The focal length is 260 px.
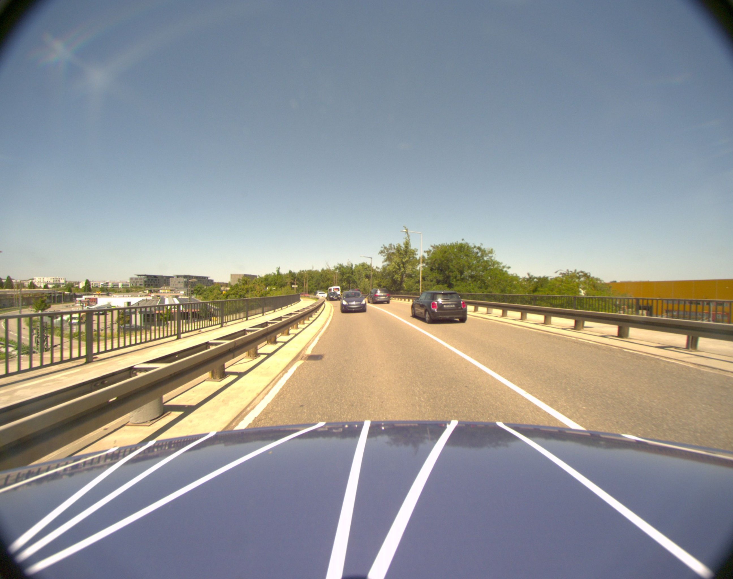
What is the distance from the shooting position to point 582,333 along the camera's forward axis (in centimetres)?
795

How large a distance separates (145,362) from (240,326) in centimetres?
521

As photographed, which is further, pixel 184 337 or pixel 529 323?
pixel 529 323

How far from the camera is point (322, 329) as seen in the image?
10.7 meters

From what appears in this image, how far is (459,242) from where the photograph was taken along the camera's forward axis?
36.4 m

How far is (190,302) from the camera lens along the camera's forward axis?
25.7 metres

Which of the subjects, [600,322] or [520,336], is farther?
[520,336]

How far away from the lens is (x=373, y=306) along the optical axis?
23450mm

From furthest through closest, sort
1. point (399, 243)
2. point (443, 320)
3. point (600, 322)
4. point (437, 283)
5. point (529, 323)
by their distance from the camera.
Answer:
point (399, 243) > point (437, 283) > point (529, 323) > point (443, 320) > point (600, 322)

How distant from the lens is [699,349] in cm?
603

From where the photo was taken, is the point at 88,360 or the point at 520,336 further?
the point at 520,336

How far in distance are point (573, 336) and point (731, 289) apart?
11404 cm

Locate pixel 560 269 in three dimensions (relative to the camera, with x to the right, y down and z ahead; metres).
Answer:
(30.32, -3.55, 40.63)

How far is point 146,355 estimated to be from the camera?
594 centimetres

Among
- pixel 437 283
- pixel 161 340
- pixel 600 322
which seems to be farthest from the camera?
pixel 437 283

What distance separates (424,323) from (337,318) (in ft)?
18.5

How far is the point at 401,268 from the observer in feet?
134

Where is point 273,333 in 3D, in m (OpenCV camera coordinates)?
(-2.15, 0.94, 5.84)

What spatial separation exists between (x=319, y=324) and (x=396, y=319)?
13.4ft

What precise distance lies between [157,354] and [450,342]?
7.61m

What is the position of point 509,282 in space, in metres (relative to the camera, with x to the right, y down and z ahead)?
(17.54, -1.16, 31.89)

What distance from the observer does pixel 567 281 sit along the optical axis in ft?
116

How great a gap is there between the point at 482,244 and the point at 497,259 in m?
2.88
